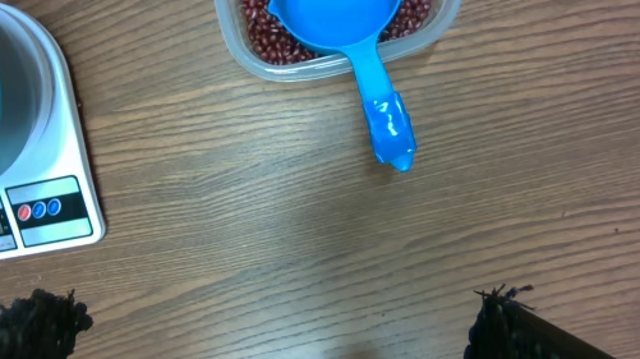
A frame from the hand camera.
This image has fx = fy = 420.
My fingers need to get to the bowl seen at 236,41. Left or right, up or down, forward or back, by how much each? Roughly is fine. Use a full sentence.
Move the gripper 0.03 m left, 0.03 m up and 0.22 m forward.

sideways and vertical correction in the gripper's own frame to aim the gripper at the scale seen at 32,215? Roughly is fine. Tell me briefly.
Shift 0.21 m left and 0.11 m down.

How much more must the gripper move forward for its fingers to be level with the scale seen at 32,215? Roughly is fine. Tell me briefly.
I'd say 0.23 m.

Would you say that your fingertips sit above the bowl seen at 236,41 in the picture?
No.

